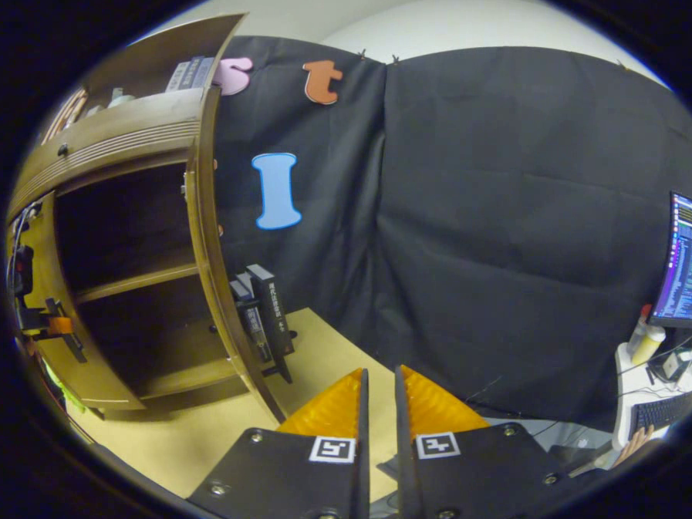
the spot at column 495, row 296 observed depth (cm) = 64.6
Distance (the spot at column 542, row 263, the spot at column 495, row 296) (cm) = 19.3
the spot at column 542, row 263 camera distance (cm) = 51.7
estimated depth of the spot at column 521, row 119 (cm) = 47.4
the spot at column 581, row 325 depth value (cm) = 43.0
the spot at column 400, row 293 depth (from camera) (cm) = 102.4
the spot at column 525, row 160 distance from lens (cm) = 50.4
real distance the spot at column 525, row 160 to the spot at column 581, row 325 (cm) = 56.2
